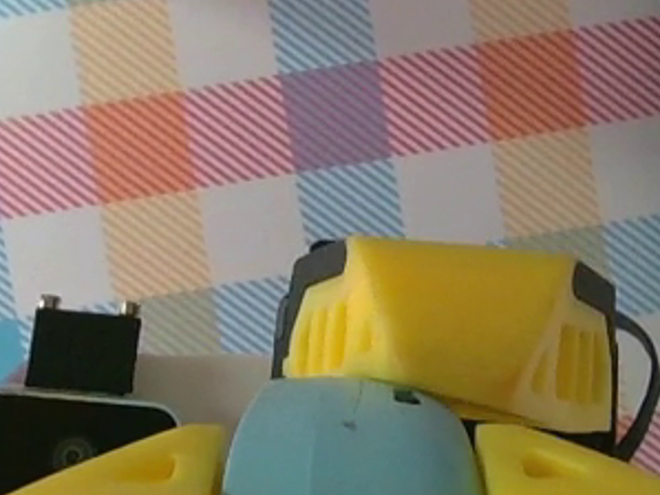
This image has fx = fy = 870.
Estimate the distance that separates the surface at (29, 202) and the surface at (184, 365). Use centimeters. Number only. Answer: 61.4
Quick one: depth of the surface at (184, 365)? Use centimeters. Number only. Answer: 19.9
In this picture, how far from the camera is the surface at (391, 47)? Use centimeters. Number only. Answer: 74.7
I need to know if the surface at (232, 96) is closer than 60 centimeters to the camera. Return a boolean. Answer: False
